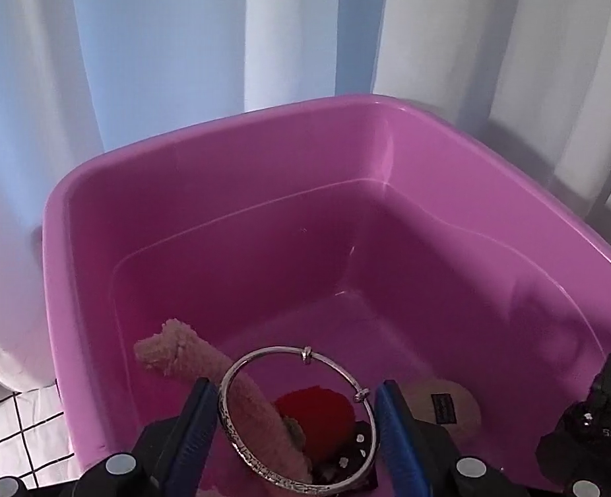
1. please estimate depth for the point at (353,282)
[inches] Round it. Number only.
15
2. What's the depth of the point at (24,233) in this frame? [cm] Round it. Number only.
26
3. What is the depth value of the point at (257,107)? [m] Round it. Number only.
0.29
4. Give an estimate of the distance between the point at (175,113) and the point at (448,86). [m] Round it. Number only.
0.22
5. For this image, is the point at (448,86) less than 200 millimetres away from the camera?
No.
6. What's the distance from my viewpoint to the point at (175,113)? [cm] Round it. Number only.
29
